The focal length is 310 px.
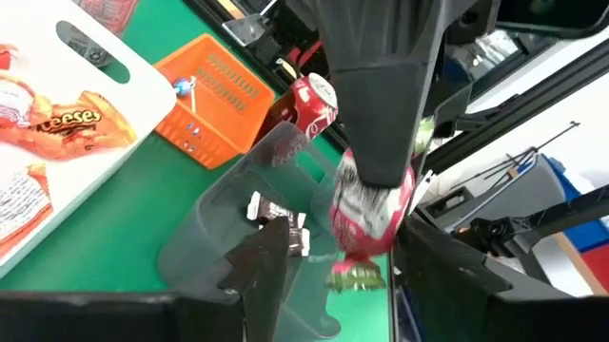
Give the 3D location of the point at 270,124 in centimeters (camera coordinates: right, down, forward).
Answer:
(-4.3, -5.9, 36.7)

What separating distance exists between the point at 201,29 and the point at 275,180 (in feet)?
0.940

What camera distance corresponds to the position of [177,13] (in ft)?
1.514

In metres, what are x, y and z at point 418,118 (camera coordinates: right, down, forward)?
(0.031, -0.015, 0.085)

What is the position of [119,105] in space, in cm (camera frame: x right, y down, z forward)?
(-15.3, -5.6, 24.9)

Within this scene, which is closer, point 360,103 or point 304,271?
point 360,103

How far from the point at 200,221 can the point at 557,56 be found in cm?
351.1

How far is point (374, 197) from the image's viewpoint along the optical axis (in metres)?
0.090

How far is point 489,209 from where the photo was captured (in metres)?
1.008

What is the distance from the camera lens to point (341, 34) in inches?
3.41

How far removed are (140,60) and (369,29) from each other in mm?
210

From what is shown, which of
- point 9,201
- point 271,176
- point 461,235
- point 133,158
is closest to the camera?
point 9,201

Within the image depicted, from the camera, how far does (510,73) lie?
2.910 m

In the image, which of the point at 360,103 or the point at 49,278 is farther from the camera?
the point at 49,278

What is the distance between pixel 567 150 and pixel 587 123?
271mm

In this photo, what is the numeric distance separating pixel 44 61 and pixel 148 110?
3.28 inches

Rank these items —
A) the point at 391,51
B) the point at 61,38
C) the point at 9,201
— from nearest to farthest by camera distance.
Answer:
1. the point at 391,51
2. the point at 9,201
3. the point at 61,38

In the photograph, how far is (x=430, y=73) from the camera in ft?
0.288

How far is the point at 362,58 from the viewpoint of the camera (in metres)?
0.087

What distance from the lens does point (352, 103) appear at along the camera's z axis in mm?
89

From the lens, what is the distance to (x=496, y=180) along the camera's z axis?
9.813 ft

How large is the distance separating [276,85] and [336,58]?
479mm

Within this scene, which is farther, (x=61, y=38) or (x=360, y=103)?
(x=61, y=38)
